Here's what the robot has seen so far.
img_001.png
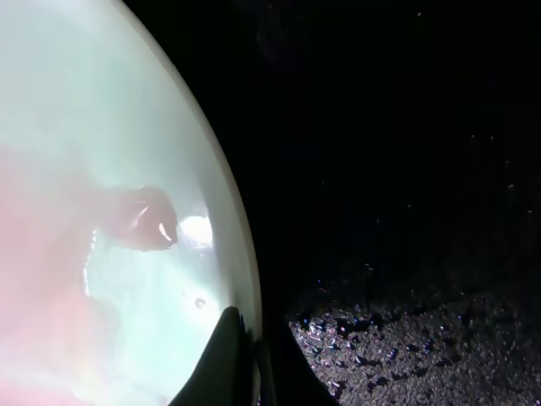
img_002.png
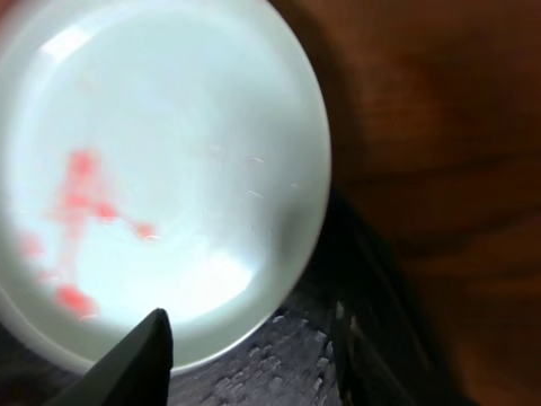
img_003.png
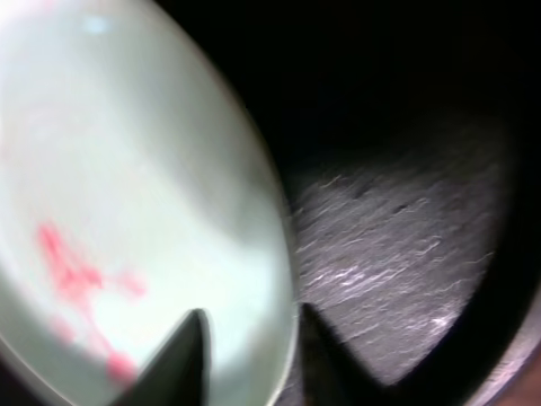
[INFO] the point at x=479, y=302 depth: 5.1 inches.
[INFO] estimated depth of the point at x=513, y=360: 5.3 inches.
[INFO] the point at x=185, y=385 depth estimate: 2.5 inches.
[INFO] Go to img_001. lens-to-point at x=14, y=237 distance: 4.0 inches.
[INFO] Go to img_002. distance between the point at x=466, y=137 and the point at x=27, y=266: 8.5 inches.
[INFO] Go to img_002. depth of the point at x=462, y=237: 6.3 inches.
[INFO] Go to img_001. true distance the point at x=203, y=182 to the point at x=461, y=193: 2.3 inches.
